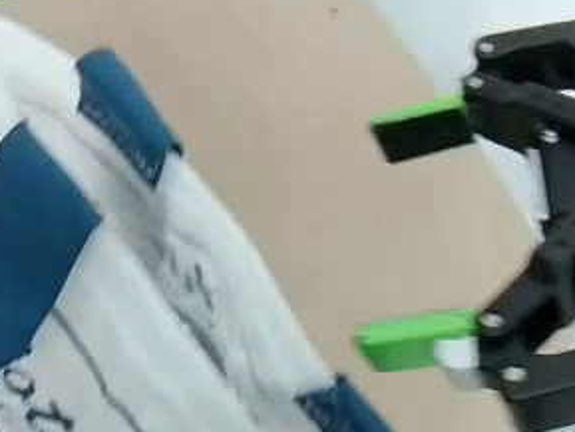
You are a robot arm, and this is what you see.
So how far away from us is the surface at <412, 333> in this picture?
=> 20.6cm
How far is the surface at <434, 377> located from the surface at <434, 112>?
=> 41.1cm
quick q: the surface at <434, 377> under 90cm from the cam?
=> yes
